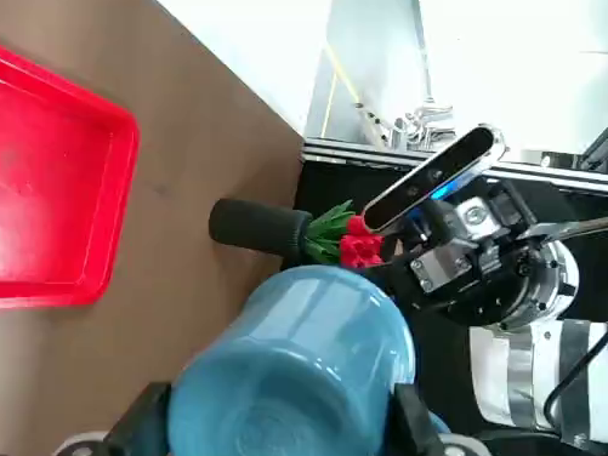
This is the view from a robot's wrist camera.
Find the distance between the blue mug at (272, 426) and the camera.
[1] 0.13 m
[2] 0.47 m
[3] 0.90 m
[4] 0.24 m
1
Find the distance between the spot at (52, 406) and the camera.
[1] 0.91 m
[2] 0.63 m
2
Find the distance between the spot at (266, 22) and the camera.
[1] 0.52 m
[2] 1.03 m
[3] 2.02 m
2
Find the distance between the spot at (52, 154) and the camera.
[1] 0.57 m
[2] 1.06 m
1
